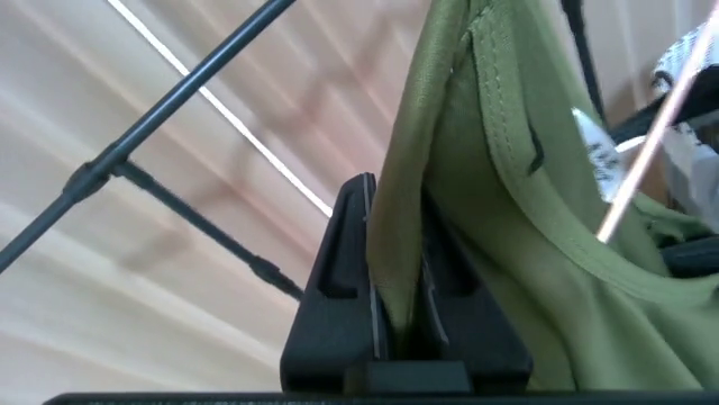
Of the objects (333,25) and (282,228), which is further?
(282,228)

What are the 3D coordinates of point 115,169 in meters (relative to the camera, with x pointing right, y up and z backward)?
(-0.298, 0.040, -0.451)

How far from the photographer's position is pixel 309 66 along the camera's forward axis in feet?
2.428

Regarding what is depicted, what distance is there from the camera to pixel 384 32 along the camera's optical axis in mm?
766

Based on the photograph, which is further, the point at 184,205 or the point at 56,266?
the point at 56,266

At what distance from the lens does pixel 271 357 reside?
1.084 m

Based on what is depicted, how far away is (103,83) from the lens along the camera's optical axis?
631 mm

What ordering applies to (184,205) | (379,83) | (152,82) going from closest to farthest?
(184,205)
(152,82)
(379,83)

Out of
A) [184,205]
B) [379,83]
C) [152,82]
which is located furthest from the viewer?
[379,83]

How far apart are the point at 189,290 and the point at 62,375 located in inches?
13.63

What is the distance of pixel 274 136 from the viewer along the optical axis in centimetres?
77.1

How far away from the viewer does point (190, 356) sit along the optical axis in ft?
3.177

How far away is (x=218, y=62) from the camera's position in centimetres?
44.2

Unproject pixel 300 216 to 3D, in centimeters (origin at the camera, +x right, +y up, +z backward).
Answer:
(-13.4, -3.7, -90.0)

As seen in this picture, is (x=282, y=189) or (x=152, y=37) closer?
(x=152, y=37)

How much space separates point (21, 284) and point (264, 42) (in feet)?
2.227

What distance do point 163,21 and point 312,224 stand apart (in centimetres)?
52.2

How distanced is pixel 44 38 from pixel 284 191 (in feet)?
1.600

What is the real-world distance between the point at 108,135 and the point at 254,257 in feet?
1.168

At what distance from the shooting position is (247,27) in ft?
1.438

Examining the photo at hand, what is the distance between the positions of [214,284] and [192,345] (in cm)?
20.9

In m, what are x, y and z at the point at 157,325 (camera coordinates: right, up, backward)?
(-0.484, -0.305, -0.891)

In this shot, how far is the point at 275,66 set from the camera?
716mm
